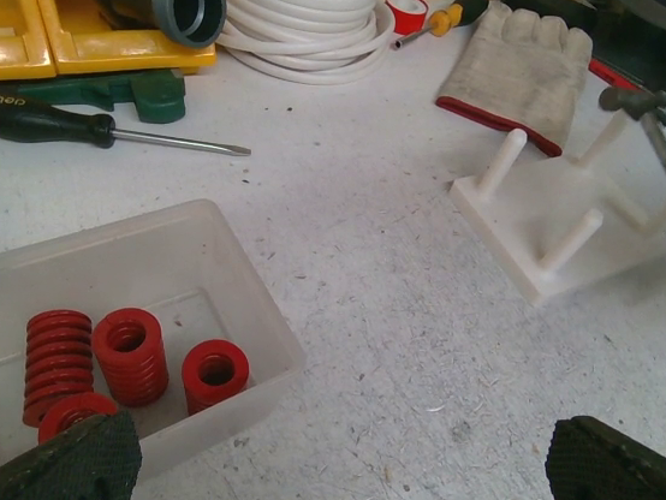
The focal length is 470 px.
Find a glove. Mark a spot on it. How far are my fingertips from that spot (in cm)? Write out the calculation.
Where the fingertips would meet: at (348, 443), depth ≈ 9.5 cm
Glove: at (524, 63), depth ≈ 51.5 cm
Ahead = object depth − fingertip depth = 51.5 − 9.5 = 42.0 cm
Right of the fingertips ≈ 19.8 cm
Down from the fingertips ≈ -27.3 cm
Total distance = √(ahead² + right² + down²) = √(42.0² + 19.8² + (-27.3)²) = 53.9 cm
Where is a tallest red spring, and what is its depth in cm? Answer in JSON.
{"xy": [58, 363], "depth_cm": 21.9}
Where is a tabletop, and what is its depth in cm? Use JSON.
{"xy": [374, 309], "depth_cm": 31.0}
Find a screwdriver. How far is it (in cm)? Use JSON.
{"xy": [97, 129], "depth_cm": 33.0}
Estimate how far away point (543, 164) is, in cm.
42.4
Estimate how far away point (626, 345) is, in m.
0.335
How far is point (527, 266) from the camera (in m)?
0.343
